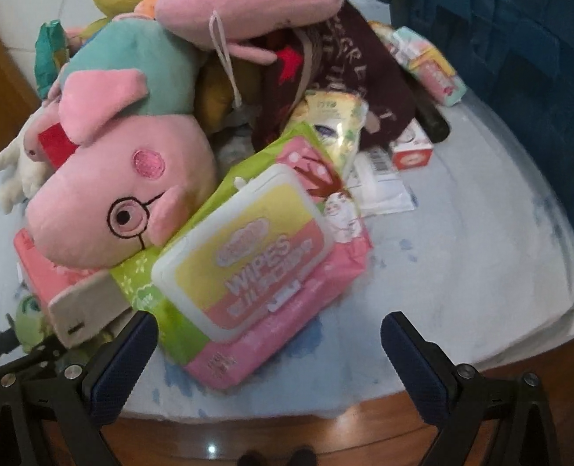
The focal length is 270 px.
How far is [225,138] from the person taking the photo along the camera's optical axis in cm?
26.2

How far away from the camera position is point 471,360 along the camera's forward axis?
0.140 m

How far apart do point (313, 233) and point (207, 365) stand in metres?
0.095

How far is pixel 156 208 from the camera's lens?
4.75 inches

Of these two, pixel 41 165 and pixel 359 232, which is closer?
pixel 359 232

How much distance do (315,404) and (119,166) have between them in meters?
0.175

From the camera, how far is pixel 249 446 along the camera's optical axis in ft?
2.241

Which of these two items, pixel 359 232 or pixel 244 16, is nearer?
pixel 244 16

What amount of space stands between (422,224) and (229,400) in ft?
0.616

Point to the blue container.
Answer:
(516, 66)

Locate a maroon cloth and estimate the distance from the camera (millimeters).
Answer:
(345, 66), 194 millimeters

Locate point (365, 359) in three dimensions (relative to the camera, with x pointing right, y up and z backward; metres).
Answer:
(0.051, -0.080, -0.153)

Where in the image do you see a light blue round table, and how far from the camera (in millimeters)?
(472, 251), 175 millimeters

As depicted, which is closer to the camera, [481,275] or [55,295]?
[55,295]

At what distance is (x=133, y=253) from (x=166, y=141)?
63 mm

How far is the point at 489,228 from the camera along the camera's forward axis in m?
0.181

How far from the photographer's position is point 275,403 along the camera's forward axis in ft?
0.481

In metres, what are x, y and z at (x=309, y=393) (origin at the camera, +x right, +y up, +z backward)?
(0.016, -0.100, -0.147)

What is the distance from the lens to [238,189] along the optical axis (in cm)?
13.2

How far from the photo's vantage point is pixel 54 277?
0.123 m
